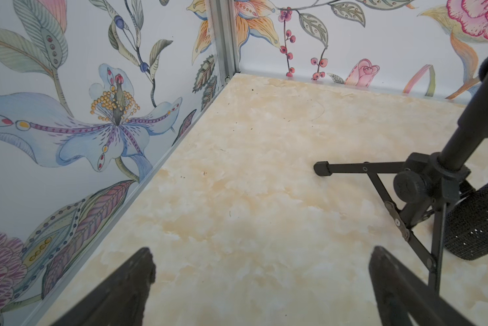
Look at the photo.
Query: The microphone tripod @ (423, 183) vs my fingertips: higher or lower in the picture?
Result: Higher.
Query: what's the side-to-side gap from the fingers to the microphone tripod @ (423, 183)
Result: 11.3 cm right.
